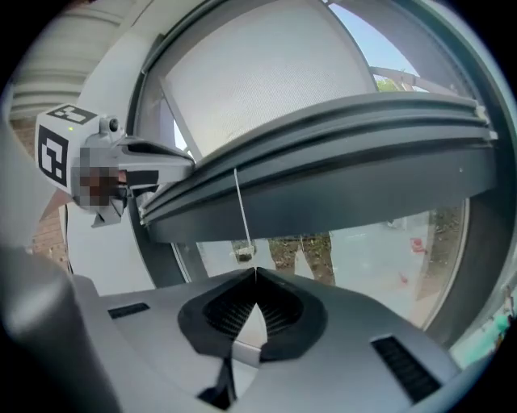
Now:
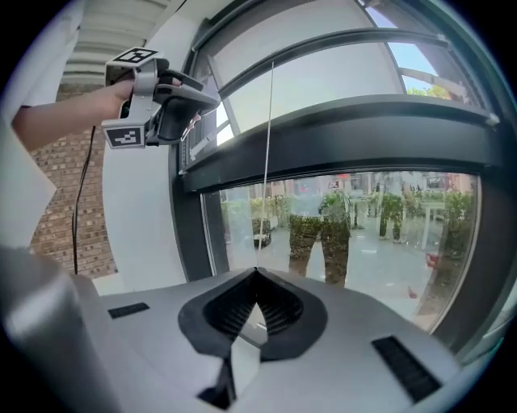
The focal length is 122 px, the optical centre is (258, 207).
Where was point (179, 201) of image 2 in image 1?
[149, 252]
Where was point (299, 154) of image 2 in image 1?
[264, 223]
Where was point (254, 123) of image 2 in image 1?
[216, 144]
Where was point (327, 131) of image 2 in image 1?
[299, 191]
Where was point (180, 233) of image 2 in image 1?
[159, 284]
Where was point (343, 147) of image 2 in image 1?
[323, 214]
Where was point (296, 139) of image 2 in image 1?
[257, 202]
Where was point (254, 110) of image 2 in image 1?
[213, 129]
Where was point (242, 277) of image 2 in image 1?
on the gripper
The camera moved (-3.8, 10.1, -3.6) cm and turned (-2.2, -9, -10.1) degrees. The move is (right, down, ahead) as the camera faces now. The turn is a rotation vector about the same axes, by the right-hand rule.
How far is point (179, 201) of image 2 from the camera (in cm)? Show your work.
In image 1: (149, 252)
Lens distortion: too large to triangulate
Estimated depth ≈ 41.7 cm
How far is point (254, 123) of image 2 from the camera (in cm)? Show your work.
In image 1: (216, 144)
Lens distortion: too large to triangulate
Estimated depth ≈ 55.1 cm
